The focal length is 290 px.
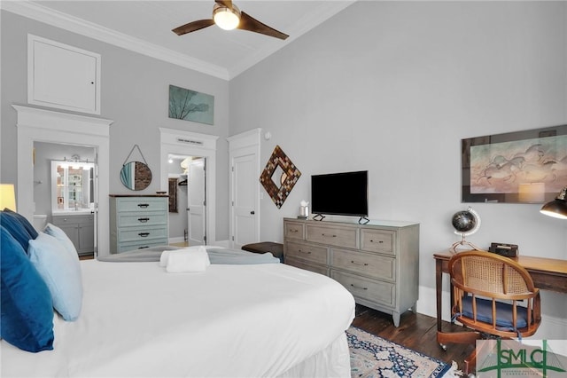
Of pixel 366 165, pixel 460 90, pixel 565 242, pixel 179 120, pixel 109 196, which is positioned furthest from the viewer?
pixel 179 120

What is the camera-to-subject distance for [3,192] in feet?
8.58

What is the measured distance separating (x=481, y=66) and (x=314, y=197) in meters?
2.18

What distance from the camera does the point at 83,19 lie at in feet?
13.6

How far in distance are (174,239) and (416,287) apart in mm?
5805

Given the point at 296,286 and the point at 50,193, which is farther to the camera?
the point at 50,193

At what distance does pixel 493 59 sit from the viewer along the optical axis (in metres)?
2.52

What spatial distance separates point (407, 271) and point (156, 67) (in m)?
4.97

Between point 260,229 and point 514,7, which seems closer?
point 514,7

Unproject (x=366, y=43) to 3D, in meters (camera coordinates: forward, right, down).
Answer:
(3.46, 1.01, -1.77)

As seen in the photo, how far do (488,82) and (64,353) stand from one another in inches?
133

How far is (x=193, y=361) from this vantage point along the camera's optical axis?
107 cm

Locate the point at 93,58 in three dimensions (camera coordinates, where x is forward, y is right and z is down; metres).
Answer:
(4.35, -2.90, -1.99)

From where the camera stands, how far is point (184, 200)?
7.30 m

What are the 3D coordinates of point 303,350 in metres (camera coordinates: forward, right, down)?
(1.41, 0.10, 0.80)

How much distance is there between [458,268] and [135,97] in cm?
504

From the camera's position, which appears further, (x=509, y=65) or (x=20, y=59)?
(x=20, y=59)

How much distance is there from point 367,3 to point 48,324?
13.5 feet

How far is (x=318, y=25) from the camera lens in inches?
159

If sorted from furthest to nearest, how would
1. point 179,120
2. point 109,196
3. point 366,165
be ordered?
point 179,120 > point 109,196 > point 366,165

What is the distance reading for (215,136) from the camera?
18.6ft

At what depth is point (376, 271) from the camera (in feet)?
9.12

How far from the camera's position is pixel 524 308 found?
1980 millimetres
